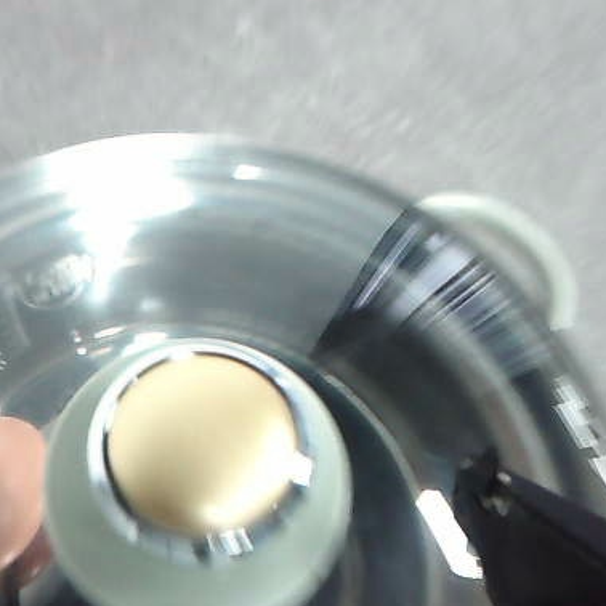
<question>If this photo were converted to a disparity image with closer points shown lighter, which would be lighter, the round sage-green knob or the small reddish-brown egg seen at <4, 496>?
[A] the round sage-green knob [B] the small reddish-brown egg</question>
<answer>[A] the round sage-green knob</answer>
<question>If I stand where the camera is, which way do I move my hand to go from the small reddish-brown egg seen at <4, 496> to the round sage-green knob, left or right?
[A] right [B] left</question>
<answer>[A] right</answer>
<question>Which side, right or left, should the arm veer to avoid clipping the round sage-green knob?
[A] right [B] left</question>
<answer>[A] right</answer>
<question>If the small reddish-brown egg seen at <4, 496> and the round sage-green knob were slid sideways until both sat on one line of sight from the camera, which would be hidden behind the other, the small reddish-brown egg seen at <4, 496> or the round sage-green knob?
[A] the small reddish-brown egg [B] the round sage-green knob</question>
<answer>[A] the small reddish-brown egg</answer>
